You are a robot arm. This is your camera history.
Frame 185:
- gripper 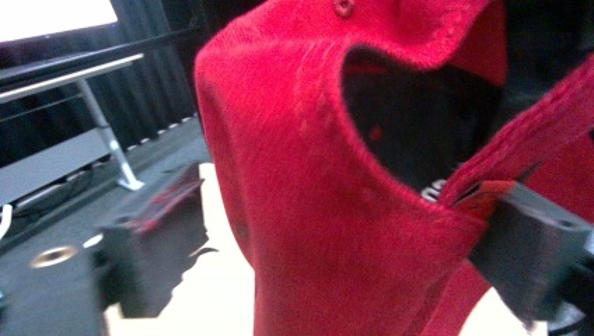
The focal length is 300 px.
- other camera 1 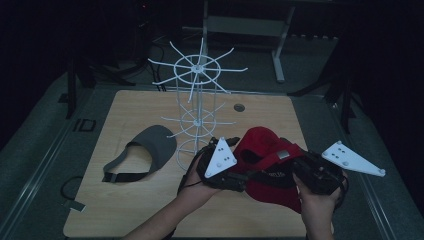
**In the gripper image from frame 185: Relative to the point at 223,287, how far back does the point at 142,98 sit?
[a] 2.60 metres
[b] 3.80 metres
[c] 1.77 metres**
[c] 1.77 metres

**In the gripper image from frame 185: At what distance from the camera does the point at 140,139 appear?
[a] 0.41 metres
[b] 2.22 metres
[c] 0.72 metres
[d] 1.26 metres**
[b] 2.22 metres

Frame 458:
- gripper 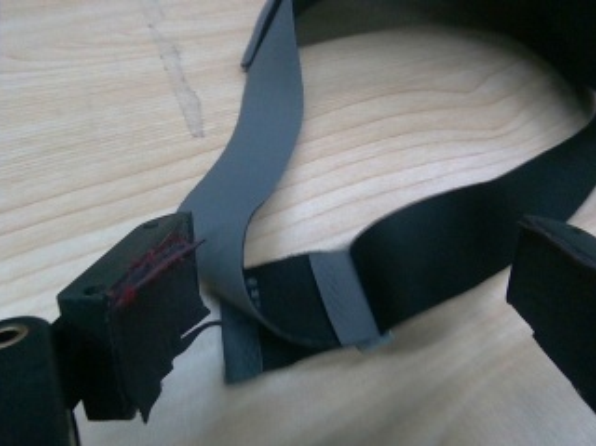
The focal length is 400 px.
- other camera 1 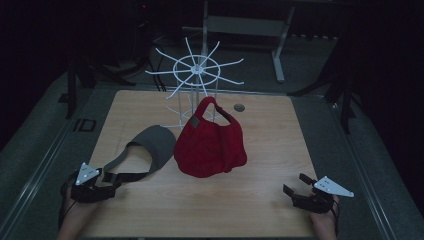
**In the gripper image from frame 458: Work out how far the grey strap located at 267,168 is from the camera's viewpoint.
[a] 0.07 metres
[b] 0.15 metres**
[b] 0.15 metres

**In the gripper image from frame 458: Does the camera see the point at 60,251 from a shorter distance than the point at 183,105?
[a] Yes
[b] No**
[a] Yes

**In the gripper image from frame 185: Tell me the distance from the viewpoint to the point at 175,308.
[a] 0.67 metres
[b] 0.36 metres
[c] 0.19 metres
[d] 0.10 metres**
[b] 0.36 metres

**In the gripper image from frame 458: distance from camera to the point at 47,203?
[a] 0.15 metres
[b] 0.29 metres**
[a] 0.15 metres

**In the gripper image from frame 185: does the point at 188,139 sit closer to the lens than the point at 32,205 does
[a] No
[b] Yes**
[a] No

